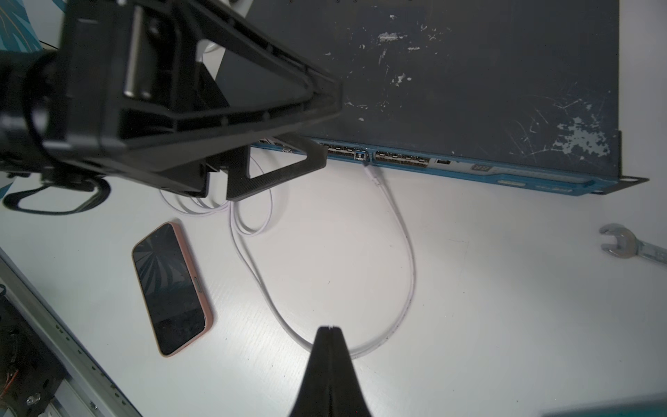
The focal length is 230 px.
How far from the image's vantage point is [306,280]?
0.908 feet

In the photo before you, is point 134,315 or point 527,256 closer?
point 527,256

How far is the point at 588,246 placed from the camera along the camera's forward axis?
22.8cm

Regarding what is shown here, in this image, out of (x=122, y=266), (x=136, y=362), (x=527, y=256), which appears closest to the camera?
(x=527, y=256)

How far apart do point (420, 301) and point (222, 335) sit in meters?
0.235

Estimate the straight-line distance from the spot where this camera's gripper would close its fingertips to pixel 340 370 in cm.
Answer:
2.5

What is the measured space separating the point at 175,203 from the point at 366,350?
0.317 m

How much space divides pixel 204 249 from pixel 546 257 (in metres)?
0.394

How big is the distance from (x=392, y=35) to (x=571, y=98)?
0.627 feet

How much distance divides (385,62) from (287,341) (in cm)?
32.0

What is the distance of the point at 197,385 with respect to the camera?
0.904 ft

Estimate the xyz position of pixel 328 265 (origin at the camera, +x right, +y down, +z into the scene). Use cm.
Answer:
(0.0, 6.5, 27.5)

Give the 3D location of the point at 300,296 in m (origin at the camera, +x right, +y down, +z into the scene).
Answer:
(-0.033, 0.099, 0.274)

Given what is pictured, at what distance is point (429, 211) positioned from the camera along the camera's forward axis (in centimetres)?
26.7

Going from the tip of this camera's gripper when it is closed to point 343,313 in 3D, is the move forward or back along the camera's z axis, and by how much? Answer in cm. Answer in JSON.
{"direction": "forward", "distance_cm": 16.5}

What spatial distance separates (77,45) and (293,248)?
23.4 cm

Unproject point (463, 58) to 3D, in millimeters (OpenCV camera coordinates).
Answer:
(147, -148, 253)

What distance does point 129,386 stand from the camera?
29.3 cm

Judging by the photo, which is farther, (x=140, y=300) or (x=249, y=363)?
(x=140, y=300)

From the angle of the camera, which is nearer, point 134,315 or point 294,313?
point 294,313

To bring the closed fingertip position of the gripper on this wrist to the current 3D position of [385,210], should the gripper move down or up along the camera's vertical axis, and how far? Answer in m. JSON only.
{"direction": "up", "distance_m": 0.046}

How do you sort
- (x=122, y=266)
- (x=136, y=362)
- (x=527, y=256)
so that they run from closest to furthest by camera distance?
(x=527, y=256)
(x=136, y=362)
(x=122, y=266)

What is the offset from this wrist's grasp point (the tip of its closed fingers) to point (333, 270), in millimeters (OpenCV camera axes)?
(5, 20, 178)

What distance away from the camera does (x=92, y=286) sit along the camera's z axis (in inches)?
13.39

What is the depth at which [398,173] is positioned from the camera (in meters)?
0.284

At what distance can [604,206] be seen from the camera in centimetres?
23.3

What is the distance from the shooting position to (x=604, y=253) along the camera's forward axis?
224 mm
